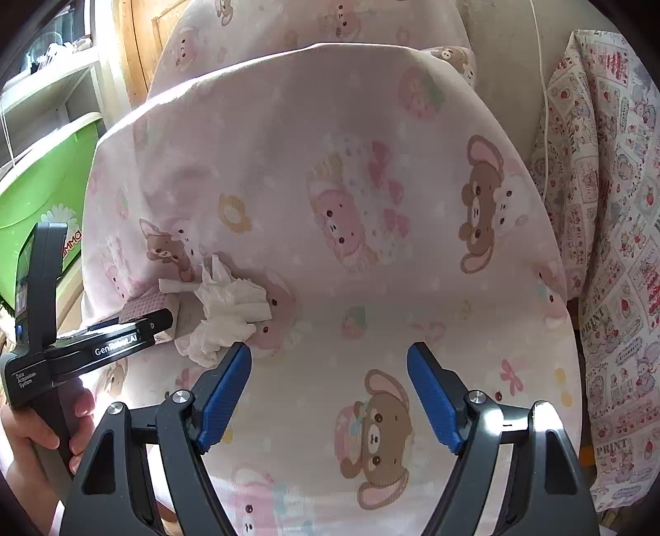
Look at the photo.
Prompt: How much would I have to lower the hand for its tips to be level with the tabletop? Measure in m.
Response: 0.058 metres

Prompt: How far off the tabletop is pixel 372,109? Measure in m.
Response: 0.153 metres

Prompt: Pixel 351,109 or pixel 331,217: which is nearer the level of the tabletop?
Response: pixel 331,217

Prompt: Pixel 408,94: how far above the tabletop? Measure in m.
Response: 0.162 metres

